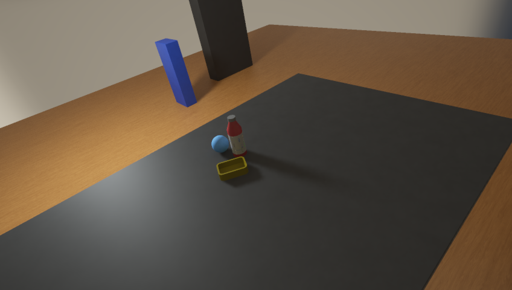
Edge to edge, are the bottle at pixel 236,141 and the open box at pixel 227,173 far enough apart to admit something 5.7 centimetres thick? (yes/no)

No.

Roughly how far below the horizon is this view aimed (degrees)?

35°.

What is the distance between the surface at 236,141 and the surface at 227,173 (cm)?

13.3 centimetres.

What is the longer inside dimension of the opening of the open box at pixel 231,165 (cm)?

9.5 centimetres.

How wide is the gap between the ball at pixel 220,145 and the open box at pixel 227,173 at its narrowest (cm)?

7.8 centimetres.

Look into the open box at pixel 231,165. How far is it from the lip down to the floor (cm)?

2.4 centimetres.

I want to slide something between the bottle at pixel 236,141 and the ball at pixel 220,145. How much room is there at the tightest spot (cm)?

2.0 centimetres.

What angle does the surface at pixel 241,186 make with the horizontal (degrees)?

0°.

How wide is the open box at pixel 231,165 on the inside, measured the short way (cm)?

6.1 centimetres.

